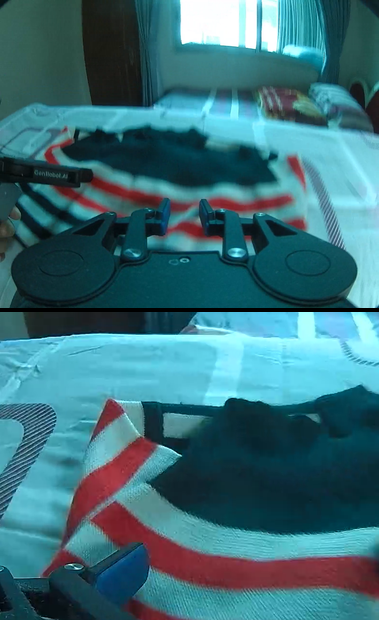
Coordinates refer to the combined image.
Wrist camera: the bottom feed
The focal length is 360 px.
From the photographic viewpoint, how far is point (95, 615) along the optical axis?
0.261 feet

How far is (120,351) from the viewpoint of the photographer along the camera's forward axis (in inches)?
14.40

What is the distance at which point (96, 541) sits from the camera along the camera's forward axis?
0.534 ft

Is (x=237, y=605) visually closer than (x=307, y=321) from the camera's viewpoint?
Yes

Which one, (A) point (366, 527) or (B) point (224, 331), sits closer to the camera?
(A) point (366, 527)

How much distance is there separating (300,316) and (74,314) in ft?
4.42

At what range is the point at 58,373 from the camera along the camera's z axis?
352mm

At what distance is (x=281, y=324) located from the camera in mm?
1101

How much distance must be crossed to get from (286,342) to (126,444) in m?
0.22

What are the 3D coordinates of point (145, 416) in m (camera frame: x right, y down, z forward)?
(-0.031, -0.033, 0.244)

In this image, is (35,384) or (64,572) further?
(35,384)

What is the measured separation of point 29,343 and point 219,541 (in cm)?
40.3

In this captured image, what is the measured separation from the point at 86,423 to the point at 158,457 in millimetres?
95

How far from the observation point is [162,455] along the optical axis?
0.724 feet

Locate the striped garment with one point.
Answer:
(248, 560)

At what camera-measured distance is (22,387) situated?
0.34 m

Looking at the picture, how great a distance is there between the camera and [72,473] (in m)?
0.24

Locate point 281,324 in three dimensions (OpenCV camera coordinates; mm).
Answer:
(288, -468, 1101)
